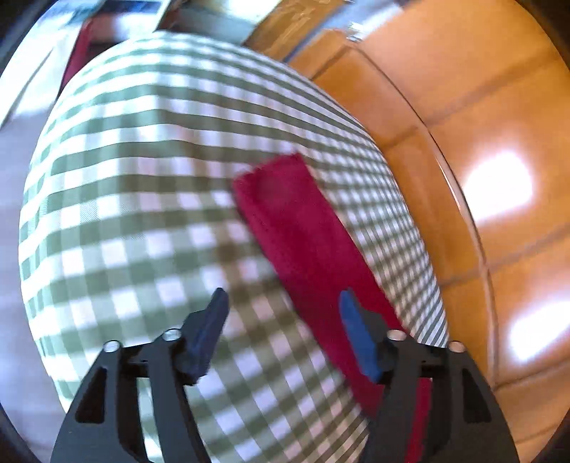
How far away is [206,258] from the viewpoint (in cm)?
14.0

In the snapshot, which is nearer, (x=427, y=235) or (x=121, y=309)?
(x=121, y=309)

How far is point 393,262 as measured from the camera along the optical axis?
0.978 ft

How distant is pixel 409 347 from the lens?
6.8 centimetres

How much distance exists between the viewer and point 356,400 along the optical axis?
0.18m

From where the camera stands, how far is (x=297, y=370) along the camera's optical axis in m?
0.16

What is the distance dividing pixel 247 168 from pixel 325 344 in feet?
0.56

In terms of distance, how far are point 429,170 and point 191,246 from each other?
1.864 feet

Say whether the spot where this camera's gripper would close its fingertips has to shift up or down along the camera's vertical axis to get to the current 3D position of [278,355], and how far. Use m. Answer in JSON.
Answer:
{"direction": "down", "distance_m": 0.054}

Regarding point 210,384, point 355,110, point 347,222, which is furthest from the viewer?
point 355,110

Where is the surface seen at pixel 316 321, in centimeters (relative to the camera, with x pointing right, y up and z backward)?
(2.6, -7.2, -18.3)

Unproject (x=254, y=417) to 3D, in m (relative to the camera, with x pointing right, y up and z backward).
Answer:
(-0.023, -0.128, -0.120)

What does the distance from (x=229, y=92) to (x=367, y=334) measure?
0.25 m

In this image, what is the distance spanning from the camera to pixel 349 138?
34.2 centimetres

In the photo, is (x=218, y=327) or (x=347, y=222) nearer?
(x=218, y=327)

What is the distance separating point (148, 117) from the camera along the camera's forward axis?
133mm

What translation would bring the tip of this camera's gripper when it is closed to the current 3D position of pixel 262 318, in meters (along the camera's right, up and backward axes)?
(-0.018, -0.025, -0.025)

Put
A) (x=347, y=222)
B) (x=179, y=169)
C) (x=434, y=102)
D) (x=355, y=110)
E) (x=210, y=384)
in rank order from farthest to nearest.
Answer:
(x=355, y=110), (x=434, y=102), (x=347, y=222), (x=179, y=169), (x=210, y=384)

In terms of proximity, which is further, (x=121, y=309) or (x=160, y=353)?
(x=121, y=309)

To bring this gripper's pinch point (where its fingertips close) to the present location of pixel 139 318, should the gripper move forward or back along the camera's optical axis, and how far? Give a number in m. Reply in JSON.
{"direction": "back", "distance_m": 0.031}

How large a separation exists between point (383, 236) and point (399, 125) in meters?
0.40

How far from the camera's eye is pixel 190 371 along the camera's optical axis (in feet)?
0.20

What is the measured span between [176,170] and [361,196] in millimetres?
245

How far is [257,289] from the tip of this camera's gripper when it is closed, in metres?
0.04

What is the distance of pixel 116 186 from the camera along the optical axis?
0.358 ft

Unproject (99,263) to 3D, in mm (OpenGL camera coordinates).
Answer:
(-108, -15, -93)

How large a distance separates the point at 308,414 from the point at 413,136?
0.62 m
